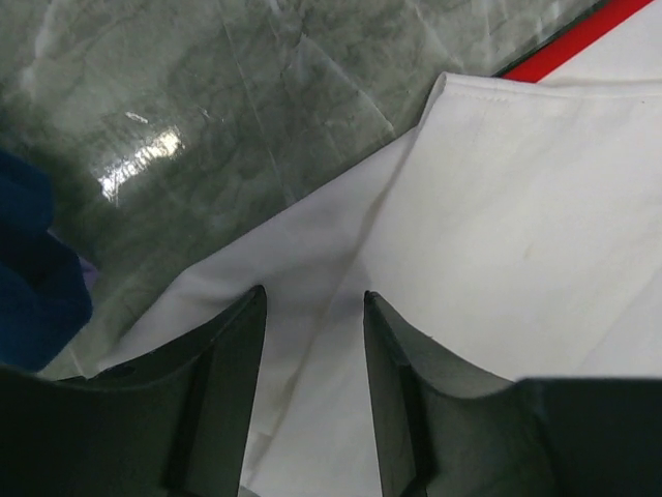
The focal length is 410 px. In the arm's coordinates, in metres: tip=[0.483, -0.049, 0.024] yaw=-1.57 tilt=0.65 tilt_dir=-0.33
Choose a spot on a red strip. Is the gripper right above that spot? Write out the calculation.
Red strip: at (562, 52)
Going straight down, the gripper lands at: (308, 290)
Gap right in the image: about 0.090 m
Gap up in the image: about 0.089 m
Image right, in the arm's axes = (cos(yaw), sin(yaw)) = (cos(-1.57), sin(-1.57)) = (0.001, -1.000)
Image up, in the arm's axes = (-sin(yaw), cos(yaw)) = (1.000, 0.001)
Move = gap right * image right + gap up * image up = 0.090 * (0.001, -1.000) + 0.089 * (1.000, 0.001) = (0.089, -0.090) m
New position = tip + move = (0.483, -0.049) + (0.089, -0.090) = (0.572, -0.139) m
Distance to move = sqrt(0.089^2 + (-0.090)^2) = 0.127 m
Lined up (within 0.02 m)? 0.127 >= 0.02, so no
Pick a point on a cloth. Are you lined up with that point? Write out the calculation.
Cloth: at (44, 297)
Going straight down, the gripper lands at: (308, 290)
Gap right in the image: about -0.073 m
Gap up in the image: about 0.019 m
Image right, in the arm's axes = (cos(yaw), sin(yaw)) = (cos(-1.57), sin(-1.57)) = (0.001, -1.000)
Image up, in the arm's axes = (-sin(yaw), cos(yaw)) = (1.000, 0.001)
Move = gap right * image right + gap up * image up = -0.073 * (0.001, -1.000) + 0.019 * (1.000, 0.001) = (0.019, 0.073) m
New position = tip + move = (0.483, -0.049) + (0.019, 0.073) = (0.502, 0.024) m
Distance to move = sqrt(0.019^2 + 0.073^2) = 0.075 m
Lined up (within 0.02 m)? 0.075 >= 0.02, so no
